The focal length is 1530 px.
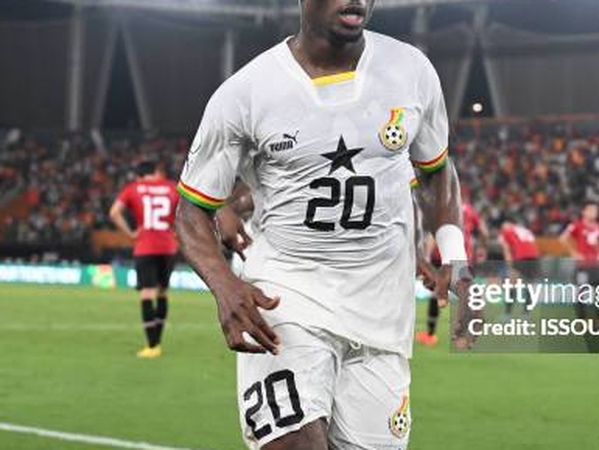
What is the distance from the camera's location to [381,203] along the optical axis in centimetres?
488

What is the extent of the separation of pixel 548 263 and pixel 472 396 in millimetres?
16131

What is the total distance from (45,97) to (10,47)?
2327 mm

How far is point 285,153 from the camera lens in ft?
15.8

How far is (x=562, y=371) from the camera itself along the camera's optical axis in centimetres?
1536

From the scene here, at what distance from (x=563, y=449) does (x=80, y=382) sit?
524 cm

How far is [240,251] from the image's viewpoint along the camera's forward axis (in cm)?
575

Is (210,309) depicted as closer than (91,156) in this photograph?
Yes

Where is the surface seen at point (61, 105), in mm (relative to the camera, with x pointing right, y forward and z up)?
(-8993, 58149, 4533)

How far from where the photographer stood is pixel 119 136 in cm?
5220

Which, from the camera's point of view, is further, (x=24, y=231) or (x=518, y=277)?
(x=24, y=231)

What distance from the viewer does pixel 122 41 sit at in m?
58.0

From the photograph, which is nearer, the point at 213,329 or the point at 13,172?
the point at 213,329

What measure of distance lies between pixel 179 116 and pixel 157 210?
142 feet

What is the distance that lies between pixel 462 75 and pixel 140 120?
41.4 feet

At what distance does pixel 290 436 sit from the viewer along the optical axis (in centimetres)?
469

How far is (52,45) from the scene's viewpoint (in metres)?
57.2

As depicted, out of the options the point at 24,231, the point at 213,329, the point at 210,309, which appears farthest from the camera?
the point at 24,231

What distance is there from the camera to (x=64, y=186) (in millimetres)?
48404

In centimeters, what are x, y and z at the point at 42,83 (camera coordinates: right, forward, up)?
(-961, 5766, 531)

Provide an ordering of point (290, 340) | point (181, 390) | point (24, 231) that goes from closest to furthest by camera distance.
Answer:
point (290, 340) → point (181, 390) → point (24, 231)

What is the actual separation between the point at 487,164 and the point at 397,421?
38.3 m

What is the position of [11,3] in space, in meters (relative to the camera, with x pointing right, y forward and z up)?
(-10.46, 55.97, 8.04)
